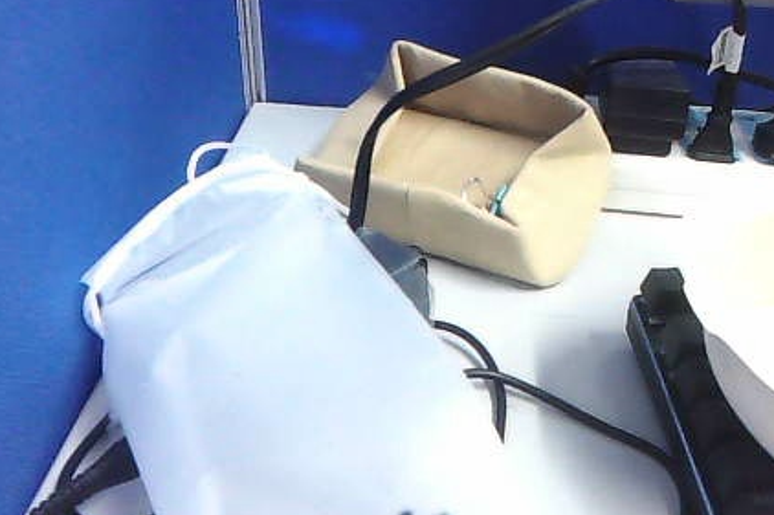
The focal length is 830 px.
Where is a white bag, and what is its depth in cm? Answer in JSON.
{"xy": [292, 404], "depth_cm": 24.6}
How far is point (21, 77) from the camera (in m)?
0.263
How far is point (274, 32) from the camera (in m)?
0.551
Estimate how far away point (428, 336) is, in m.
0.270
